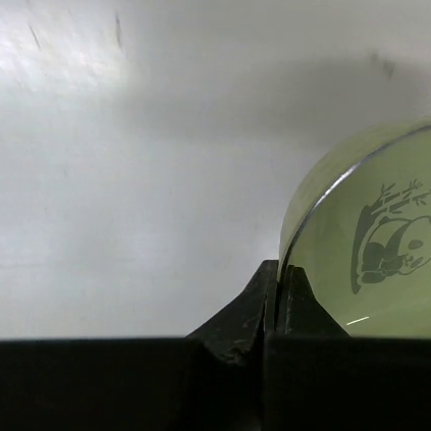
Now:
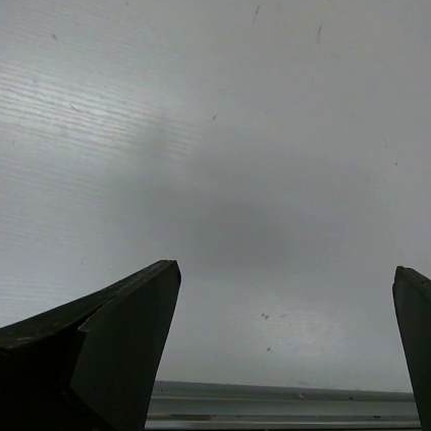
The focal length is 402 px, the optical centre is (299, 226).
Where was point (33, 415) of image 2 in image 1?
on the gripper
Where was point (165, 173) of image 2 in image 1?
out of view
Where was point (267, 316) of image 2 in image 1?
hidden
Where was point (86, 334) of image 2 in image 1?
on the gripper
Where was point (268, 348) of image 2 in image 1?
hidden
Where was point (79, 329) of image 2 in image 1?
on the gripper
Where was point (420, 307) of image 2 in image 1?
on the gripper
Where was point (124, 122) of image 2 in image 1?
out of view
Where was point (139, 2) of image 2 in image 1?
out of view
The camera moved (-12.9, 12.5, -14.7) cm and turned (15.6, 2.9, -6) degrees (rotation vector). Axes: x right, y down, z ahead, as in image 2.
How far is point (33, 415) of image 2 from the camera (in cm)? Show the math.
In image 1: it moves with the camera, so can't triangulate
Depth ≈ 7.0 cm
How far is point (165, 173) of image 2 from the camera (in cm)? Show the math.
In image 1: out of view, so can't triangulate
Depth ≈ 36.9 cm
